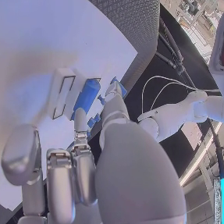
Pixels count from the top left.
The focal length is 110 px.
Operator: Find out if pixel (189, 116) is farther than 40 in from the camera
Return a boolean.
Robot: False
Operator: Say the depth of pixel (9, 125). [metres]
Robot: 0.075 m.
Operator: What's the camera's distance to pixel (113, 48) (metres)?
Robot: 0.181 m.
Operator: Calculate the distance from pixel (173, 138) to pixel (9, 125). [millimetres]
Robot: 1247 mm.
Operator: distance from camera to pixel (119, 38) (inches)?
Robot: 6.9 in.
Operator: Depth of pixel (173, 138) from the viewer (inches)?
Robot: 40.4 in.
